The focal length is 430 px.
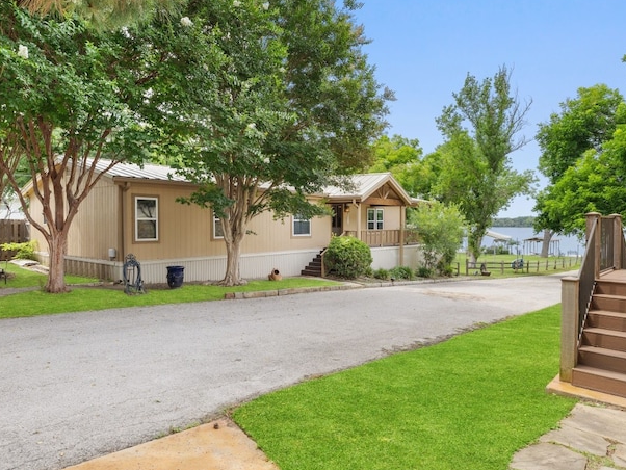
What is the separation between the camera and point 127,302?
9.98 metres

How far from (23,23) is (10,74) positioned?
1056 millimetres

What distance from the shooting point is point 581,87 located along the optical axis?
29.7 meters

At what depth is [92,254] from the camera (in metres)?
14.4

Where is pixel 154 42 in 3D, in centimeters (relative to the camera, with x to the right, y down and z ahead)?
(-357, -434, 953)

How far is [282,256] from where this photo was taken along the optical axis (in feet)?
58.2

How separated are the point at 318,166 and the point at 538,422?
10089mm

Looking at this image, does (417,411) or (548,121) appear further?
(548,121)

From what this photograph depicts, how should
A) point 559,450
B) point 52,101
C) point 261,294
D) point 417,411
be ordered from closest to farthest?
point 559,450 < point 417,411 < point 52,101 < point 261,294

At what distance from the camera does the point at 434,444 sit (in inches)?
131

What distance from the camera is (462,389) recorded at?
463cm

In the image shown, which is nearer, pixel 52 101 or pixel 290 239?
pixel 52 101

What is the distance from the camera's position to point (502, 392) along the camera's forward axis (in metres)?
4.56

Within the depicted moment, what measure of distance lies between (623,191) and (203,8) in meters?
23.0

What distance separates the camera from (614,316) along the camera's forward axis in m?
5.32

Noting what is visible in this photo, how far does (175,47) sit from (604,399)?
9.96 meters

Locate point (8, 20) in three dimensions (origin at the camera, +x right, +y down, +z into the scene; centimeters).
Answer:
(-606, -428, 839)

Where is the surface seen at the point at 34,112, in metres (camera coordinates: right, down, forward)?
(-5.59, -2.45, 8.46)

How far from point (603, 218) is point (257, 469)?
247 inches

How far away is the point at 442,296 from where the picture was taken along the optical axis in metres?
13.4

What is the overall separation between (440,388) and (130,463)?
123 inches

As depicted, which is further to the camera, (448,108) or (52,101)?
(448,108)

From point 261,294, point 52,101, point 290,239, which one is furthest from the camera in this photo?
point 290,239
